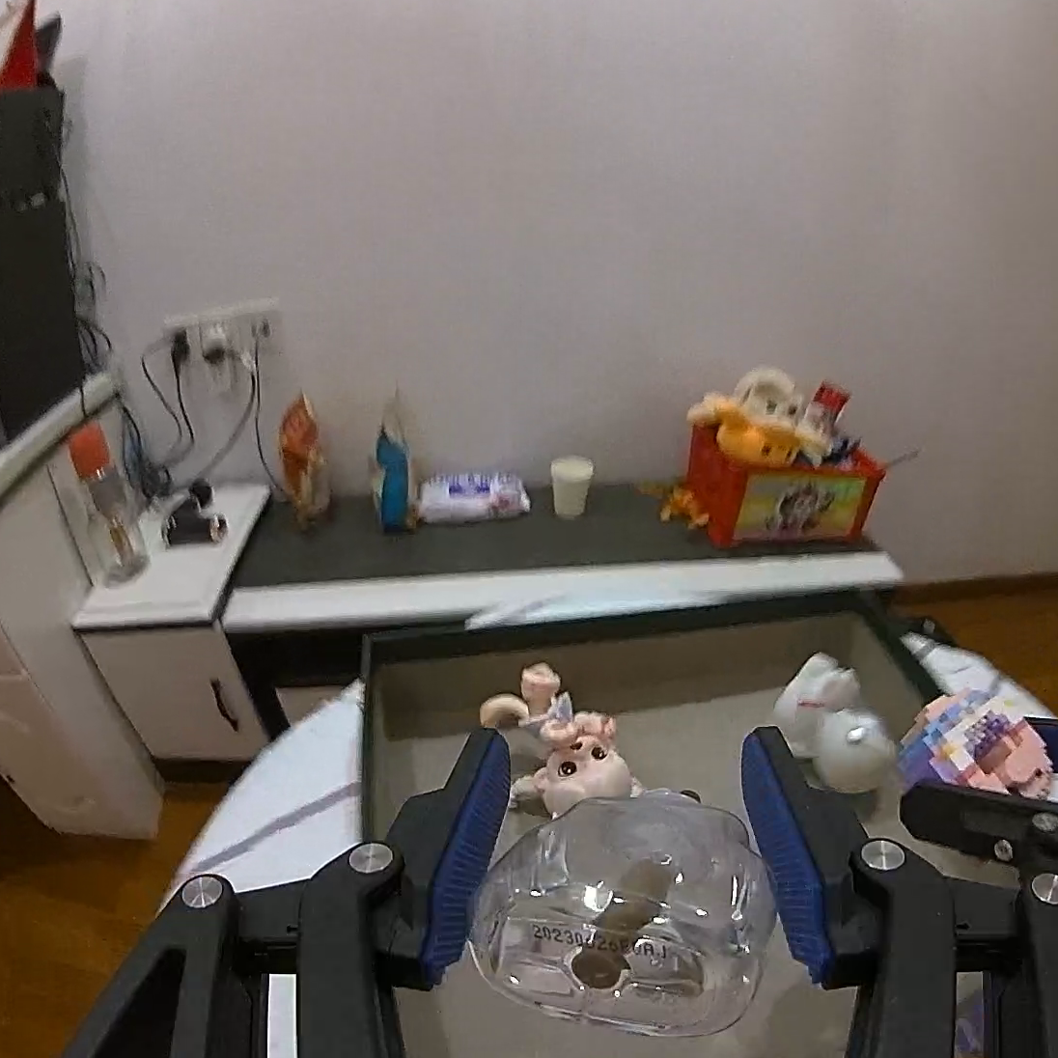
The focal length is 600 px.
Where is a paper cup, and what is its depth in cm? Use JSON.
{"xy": [572, 470], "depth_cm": 104.3}
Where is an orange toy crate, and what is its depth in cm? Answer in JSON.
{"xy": [749, 501], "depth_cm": 101.6}
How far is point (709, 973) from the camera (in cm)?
9.0
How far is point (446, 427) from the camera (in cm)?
105.0
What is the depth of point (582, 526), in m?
1.057
